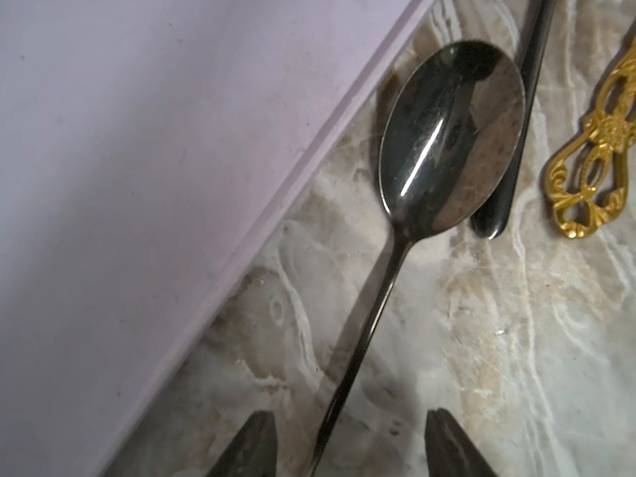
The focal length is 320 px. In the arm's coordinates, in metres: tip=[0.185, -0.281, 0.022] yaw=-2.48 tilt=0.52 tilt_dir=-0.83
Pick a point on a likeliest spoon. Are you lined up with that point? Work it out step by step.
Likeliest spoon: pixel (447, 146)
Going straight down, the gripper lands at: (357, 405)
Offset right in the image ≈ 0.027 m
Offset up in the image ≈ 0.075 m
Image right, in the arm's axes = (cos(yaw), sin(yaw)) = (cos(-2.48), sin(-2.48)) = (-0.789, -0.614)
Image up, in the arm's axes = (-sin(yaw), cos(yaw)) = (0.614, -0.789)
Move = offset right × image right + offset up × image up = 0.027 × (-0.789, -0.614) + 0.075 × (0.614, -0.789) = (0.025, -0.076) m
Goal = tip + move = (0.185, -0.281) + (0.025, -0.076) = (0.210, -0.357) m
Distance to move = √(0.025² + (-0.076)²) = 0.080 m
Lined up (within 0.02 m)? 0.080 ≥ 0.02, so no
